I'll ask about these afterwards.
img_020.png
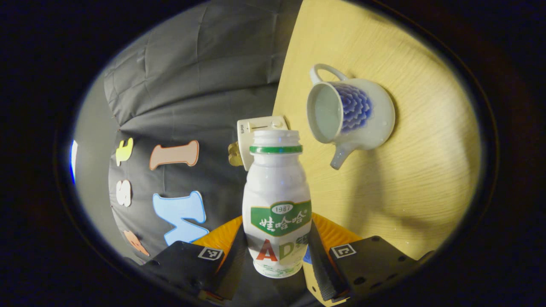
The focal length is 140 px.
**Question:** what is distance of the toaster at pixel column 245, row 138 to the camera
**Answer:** 42.7 cm.

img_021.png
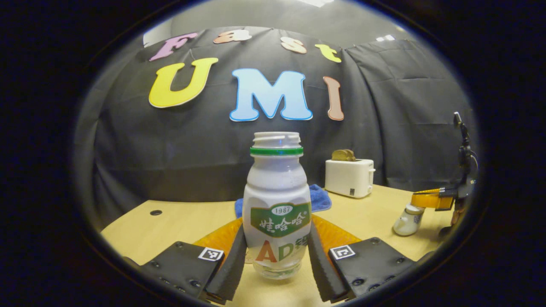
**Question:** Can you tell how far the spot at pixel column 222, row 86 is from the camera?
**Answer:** 49.9 cm.

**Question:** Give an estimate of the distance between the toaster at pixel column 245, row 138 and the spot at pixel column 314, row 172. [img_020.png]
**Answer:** 24.0 cm.

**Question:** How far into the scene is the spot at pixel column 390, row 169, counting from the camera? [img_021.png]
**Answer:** 71.7 cm.

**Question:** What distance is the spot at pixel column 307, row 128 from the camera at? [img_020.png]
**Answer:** 36.8 cm.

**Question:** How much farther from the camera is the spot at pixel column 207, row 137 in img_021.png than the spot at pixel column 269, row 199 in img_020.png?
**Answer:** 41.1 cm.

